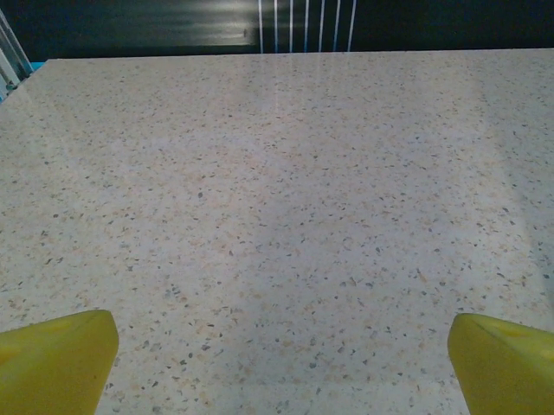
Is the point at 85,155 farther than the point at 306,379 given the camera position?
Yes

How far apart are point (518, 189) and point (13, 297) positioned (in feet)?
1.096

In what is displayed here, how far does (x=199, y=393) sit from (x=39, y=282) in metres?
0.119

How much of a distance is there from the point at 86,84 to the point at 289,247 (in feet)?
1.029

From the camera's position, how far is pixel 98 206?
237 millimetres

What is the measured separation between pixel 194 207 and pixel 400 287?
14.2 cm

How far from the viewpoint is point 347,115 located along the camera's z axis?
31.2 centimetres

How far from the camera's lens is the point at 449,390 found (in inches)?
5.98

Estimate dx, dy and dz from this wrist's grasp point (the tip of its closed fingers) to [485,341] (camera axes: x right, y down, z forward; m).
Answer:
(0.047, -0.003, -0.015)

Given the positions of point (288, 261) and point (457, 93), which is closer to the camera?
point (288, 261)

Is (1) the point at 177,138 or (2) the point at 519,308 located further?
(1) the point at 177,138

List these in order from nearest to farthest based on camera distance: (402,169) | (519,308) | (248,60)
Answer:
(519,308)
(402,169)
(248,60)

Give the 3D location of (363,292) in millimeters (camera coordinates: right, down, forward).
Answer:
(48, 48, 187)

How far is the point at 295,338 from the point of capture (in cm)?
17.0

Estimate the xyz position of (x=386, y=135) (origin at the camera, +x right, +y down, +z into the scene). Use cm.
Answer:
(9.5, -6.2, 29.0)

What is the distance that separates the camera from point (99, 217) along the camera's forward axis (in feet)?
0.754

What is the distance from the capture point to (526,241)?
20.9cm

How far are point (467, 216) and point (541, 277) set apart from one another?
0.054 metres

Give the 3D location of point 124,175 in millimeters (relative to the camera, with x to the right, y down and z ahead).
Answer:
(-118, -24, 260)

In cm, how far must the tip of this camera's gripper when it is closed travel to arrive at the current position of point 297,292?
9.6

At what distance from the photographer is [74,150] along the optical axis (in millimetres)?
284

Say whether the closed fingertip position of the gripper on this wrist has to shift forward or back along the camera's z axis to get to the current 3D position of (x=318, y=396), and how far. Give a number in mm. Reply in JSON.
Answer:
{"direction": "forward", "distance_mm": 58}

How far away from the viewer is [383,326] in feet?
0.568

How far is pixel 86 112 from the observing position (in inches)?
12.85

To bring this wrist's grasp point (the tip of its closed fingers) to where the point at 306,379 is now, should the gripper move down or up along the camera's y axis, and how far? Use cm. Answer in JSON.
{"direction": "down", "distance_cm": 4.6}

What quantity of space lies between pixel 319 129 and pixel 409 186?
95mm

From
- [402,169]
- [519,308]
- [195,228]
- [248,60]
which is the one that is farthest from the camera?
[248,60]
